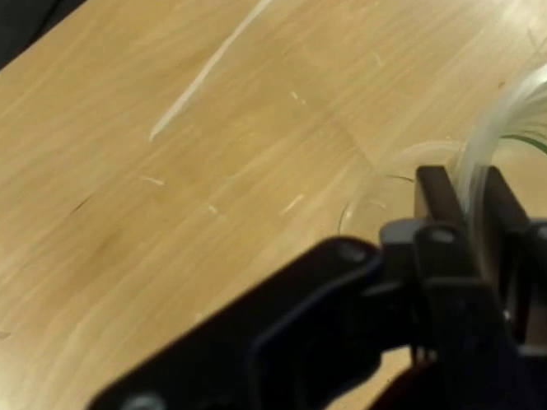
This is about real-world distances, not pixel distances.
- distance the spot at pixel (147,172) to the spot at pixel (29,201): 5.8 centimeters.
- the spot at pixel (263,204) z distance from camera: 34.8 centimeters.
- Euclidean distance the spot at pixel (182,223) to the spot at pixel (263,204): 4.5 centimeters.
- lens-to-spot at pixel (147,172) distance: 33.8 centimeters.
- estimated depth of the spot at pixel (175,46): 33.7 centimeters.
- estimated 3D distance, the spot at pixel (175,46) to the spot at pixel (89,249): 11.7 centimeters.
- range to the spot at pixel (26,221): 32.9 centimeters.
